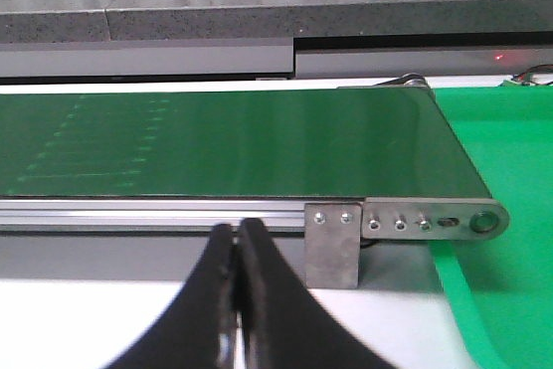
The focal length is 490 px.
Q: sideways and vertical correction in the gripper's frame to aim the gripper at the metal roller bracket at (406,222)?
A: 9.6 cm to the right / 8.3 cm down
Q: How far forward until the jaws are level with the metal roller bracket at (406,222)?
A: 15.1 cm
